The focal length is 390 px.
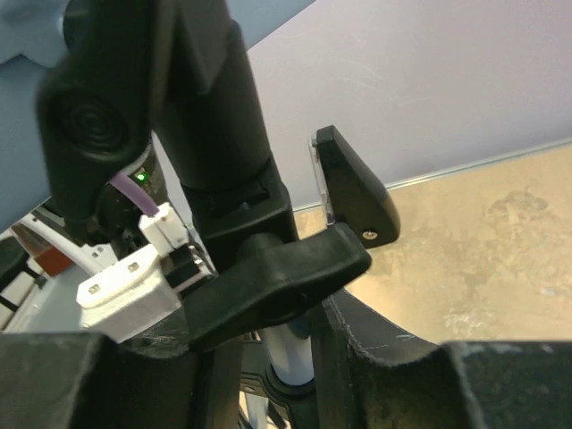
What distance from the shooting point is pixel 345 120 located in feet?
2.234

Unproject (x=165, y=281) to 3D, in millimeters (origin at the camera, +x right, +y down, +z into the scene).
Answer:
(-54, 30, 172)

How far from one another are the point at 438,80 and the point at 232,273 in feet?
2.072

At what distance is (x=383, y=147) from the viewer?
0.708m

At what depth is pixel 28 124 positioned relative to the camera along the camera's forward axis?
87mm

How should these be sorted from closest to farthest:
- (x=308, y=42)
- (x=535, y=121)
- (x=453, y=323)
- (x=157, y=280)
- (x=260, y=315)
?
(x=260, y=315)
(x=157, y=280)
(x=453, y=323)
(x=308, y=42)
(x=535, y=121)

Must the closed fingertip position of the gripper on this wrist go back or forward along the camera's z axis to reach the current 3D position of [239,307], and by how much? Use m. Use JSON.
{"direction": "back", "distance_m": 0.077}

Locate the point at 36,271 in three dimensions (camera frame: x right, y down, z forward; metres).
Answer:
(-0.661, 0.150, 1.007)

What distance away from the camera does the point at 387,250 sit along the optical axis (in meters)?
0.601

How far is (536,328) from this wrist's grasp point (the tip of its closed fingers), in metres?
0.418

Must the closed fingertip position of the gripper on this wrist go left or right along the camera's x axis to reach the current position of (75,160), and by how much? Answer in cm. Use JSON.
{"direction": "left", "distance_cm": 2.9}

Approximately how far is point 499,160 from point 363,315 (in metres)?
0.670

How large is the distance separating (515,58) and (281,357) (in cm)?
62.9

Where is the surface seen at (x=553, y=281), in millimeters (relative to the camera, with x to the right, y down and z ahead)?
(321, 80, 464)

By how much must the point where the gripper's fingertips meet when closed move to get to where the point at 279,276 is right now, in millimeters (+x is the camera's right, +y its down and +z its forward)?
(3, -17, -78)

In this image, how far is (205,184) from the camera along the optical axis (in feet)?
0.257

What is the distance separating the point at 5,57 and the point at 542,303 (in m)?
0.533

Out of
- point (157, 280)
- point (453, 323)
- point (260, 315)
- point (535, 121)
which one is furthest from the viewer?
point (535, 121)

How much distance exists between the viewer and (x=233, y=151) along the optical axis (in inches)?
2.97

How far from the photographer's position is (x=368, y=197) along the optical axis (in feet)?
1.859

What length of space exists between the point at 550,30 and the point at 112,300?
65.3 centimetres

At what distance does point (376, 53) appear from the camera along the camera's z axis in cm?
59.7

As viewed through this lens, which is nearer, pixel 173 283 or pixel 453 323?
pixel 173 283

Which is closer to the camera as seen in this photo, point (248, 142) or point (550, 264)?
point (248, 142)

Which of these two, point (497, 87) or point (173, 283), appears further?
point (497, 87)

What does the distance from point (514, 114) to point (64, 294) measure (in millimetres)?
1003

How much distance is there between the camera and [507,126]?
0.651 metres
